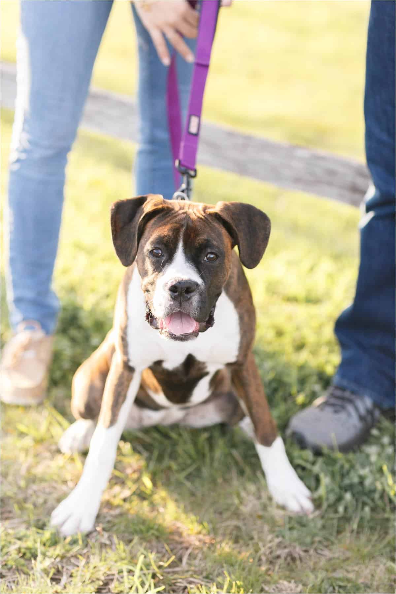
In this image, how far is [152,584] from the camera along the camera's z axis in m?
2.37

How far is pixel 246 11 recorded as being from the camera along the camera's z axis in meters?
13.9

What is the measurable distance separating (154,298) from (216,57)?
10.6 metres

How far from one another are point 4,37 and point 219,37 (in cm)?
474

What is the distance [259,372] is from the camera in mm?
3604

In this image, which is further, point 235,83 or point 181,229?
point 235,83

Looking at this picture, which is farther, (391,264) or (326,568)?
(391,264)

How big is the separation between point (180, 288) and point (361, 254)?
4.68 feet

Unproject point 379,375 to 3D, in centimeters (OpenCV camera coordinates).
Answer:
(98, 43, 335)

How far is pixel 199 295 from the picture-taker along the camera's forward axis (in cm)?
221

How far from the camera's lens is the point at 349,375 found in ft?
11.2

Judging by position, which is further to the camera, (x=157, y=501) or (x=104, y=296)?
(x=104, y=296)

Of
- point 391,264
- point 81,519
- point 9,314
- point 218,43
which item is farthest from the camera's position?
point 218,43

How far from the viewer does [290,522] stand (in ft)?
9.02

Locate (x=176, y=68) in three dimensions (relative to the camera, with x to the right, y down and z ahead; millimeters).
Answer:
(-113, -1212, 3277)

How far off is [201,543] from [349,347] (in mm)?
1368

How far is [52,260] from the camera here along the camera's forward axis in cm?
342

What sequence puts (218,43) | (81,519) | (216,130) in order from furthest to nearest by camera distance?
(218,43) > (216,130) > (81,519)

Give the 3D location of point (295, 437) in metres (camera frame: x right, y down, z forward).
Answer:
(0.50, 0.72, 3.17)

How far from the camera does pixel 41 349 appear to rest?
351 centimetres

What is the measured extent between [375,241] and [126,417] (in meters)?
1.52

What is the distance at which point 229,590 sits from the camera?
2434 millimetres

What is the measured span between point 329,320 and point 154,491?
1.85 m
